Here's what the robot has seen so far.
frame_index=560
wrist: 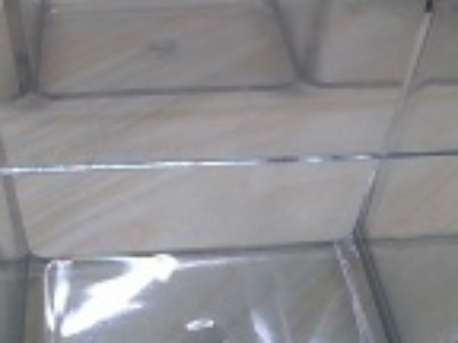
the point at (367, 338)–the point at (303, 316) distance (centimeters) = 1.4
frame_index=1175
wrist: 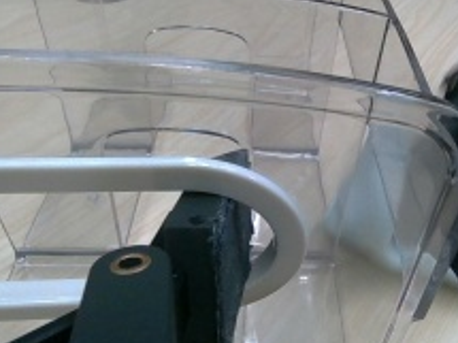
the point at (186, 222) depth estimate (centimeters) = 7.3
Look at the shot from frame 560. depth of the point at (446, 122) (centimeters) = 7.8
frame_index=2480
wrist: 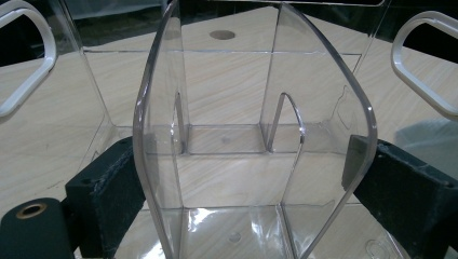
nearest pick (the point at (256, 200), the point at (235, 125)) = point at (256, 200)
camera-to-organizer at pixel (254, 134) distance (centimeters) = 25.2
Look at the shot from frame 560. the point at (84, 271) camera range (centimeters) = 16.5
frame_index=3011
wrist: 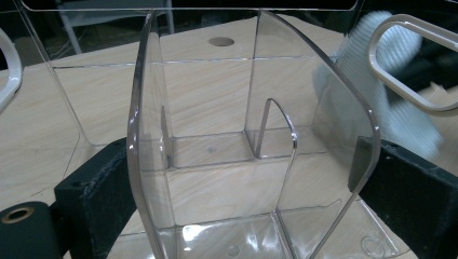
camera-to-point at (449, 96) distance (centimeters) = 32.9
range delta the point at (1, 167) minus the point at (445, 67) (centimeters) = 4.7
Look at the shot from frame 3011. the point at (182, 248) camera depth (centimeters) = 16.8
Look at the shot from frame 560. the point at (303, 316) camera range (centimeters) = 16.2
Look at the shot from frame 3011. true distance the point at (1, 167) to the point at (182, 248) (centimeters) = 18.7
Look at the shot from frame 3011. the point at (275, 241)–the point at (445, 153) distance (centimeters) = 21.6
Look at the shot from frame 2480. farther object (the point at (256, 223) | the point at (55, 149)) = point at (55, 149)
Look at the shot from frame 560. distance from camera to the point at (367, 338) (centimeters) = 15.9
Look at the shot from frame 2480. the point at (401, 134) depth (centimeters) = 26.0
